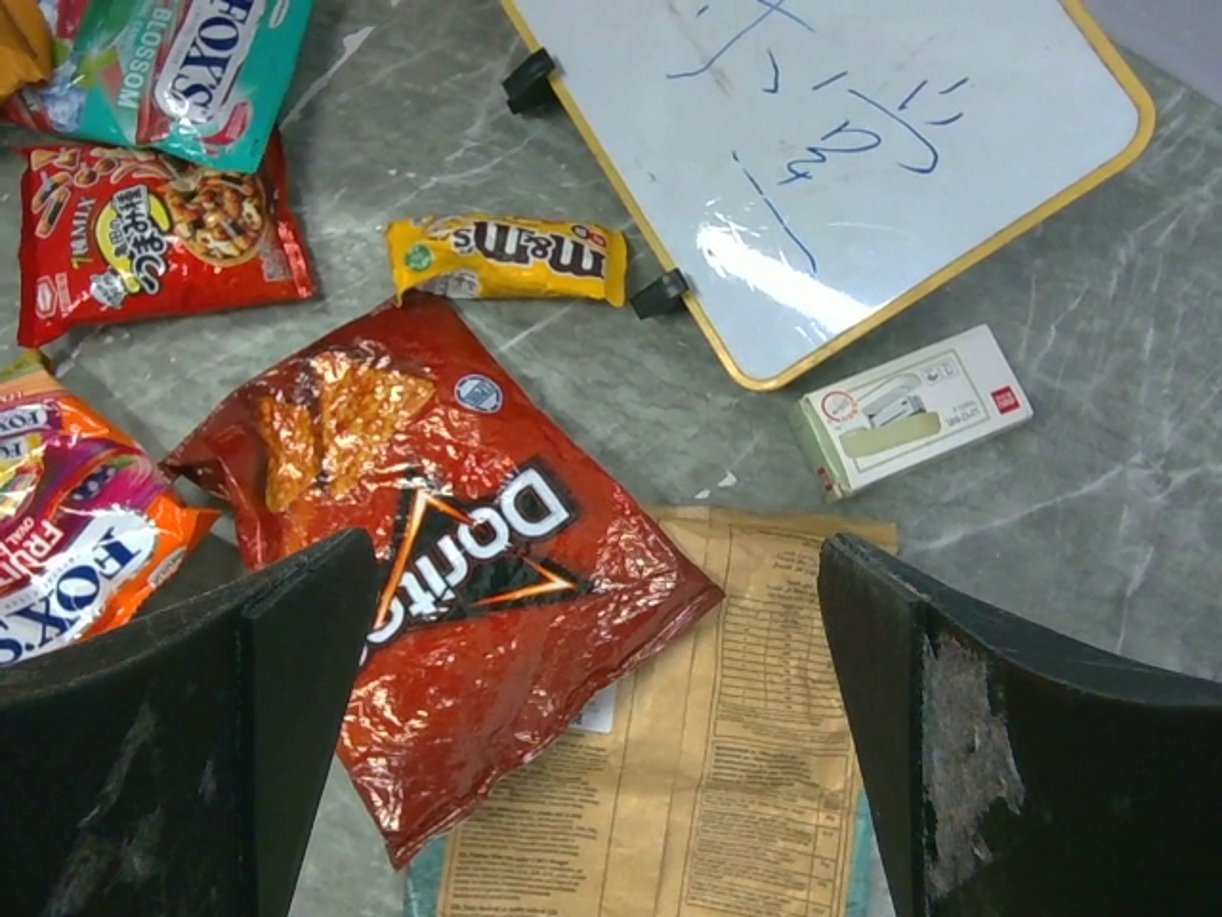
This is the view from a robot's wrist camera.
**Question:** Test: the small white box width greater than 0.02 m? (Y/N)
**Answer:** Y

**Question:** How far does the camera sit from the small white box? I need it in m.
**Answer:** 0.381 m

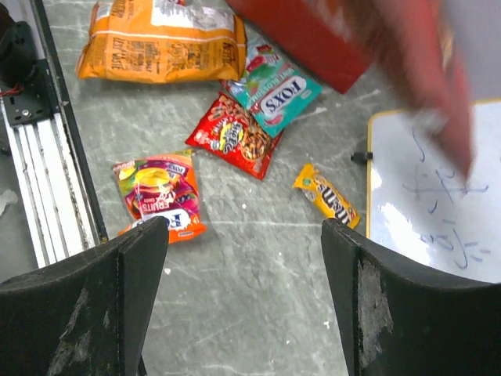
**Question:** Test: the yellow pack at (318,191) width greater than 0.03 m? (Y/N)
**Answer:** Y

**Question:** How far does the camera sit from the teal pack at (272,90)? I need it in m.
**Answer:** 0.534 m

